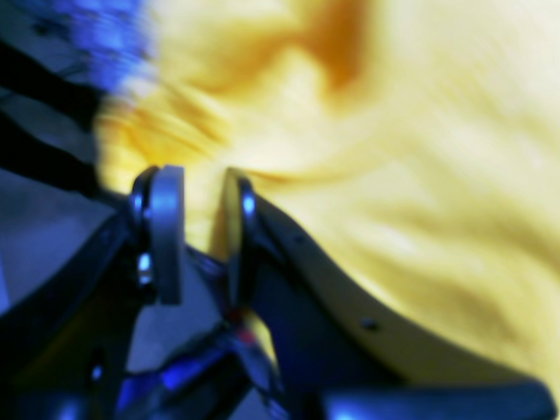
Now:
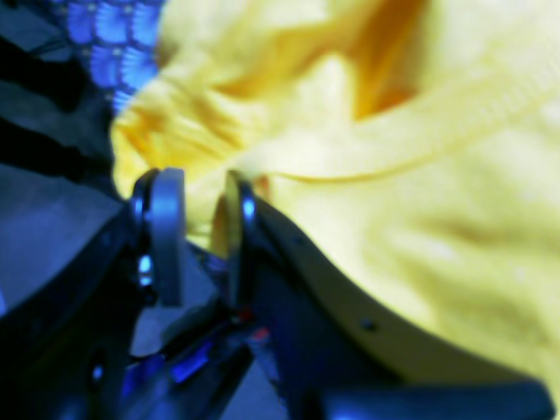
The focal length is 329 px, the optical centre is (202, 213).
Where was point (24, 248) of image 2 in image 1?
[36, 261]
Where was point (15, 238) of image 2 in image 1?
[28, 251]
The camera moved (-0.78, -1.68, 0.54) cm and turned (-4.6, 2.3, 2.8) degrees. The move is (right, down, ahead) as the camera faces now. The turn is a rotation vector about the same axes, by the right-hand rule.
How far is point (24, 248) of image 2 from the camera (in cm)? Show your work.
In image 1: (36, 261)
Lens distortion: small
Corrected for the turn = (36, 261) rotated by (4.6, -2.3, -2.8) degrees = (23, 243)
Shift in y = 243 - 248 = -5 px, too small to triangulate
Depth by eye ≈ 126.9 cm
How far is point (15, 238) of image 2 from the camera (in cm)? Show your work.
In image 1: (28, 251)
Lens distortion: small
Corrected for the turn = (28, 251) rotated by (4.6, -2.3, -2.8) degrees = (14, 234)
Shift in y = 234 - 238 = -4 px, too small to triangulate
Depth by eye ≈ 128.9 cm
